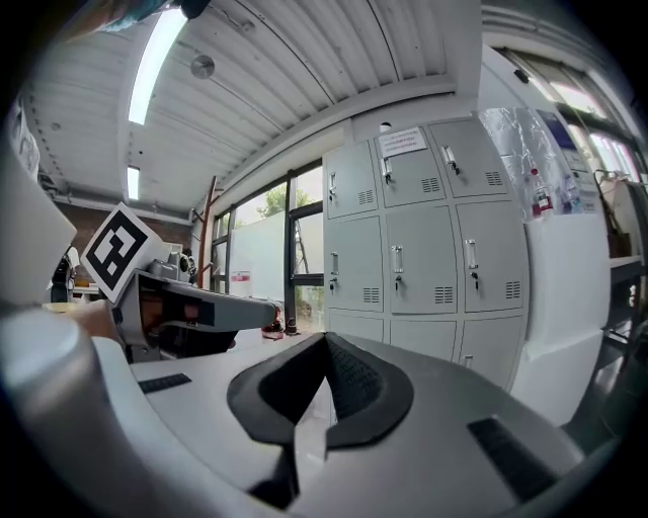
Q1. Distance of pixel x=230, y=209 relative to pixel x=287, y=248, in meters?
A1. Estimated: 2.17 m.

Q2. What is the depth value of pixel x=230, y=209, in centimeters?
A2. Its depth is about 298 cm.

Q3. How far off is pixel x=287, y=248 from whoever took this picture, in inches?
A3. Estimated at 73 in.

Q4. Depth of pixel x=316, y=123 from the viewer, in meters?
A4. It's about 1.36 m away.

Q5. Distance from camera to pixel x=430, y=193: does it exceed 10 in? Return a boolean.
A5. True

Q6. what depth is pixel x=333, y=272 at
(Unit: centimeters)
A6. It's roughly 74 cm from the lens.

